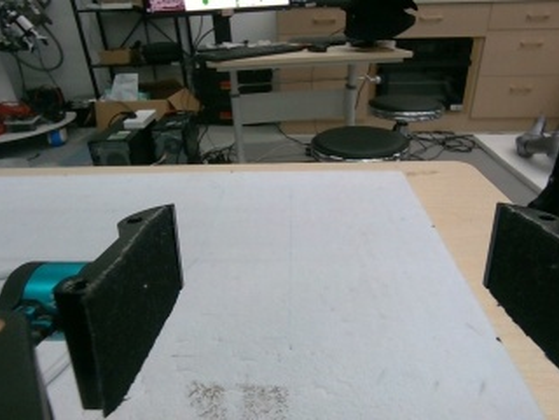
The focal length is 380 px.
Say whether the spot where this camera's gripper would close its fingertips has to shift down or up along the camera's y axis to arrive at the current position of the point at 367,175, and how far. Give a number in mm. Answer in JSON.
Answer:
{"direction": "up", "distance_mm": 46}

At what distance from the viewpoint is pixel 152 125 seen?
175.8 cm

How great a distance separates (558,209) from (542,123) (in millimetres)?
1398

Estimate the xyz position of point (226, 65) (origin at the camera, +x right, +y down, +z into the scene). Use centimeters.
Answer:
(-19.2, -52.4, 138.2)

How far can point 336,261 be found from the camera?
290 millimetres

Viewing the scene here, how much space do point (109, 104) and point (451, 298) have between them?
2.628 m

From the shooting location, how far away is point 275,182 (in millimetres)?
428

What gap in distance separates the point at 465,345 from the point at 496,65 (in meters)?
2.707

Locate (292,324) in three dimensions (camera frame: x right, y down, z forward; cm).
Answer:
(0.8, 7.1, 23.5)

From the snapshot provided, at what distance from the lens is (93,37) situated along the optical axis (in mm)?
2938

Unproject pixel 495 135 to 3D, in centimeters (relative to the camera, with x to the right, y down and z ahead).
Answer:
(143.2, -49.4, 245.6)

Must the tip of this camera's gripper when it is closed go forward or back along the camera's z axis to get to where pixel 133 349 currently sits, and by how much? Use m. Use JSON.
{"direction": "back", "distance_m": 0.034}

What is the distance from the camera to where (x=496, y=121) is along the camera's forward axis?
8.301 ft

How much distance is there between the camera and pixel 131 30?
3012 mm

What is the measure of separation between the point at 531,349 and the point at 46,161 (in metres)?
2.736

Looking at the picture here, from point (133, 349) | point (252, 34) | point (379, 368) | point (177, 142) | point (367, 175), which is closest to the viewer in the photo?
point (133, 349)

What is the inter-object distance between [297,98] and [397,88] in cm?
95.2

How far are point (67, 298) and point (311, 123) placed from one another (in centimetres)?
268.0

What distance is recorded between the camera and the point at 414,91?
2566 millimetres

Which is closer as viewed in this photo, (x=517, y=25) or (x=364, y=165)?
(x=364, y=165)

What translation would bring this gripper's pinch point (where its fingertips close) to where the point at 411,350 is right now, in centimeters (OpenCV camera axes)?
(6.2, 7.4, 10.1)

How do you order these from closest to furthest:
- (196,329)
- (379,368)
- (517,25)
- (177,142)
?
(379,368) < (196,329) < (177,142) < (517,25)

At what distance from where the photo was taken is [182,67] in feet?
9.192

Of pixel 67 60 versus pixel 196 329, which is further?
pixel 67 60

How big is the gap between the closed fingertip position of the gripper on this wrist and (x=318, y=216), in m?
0.247

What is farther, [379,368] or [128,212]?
[128,212]

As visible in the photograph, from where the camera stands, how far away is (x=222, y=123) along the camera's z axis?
2.869m
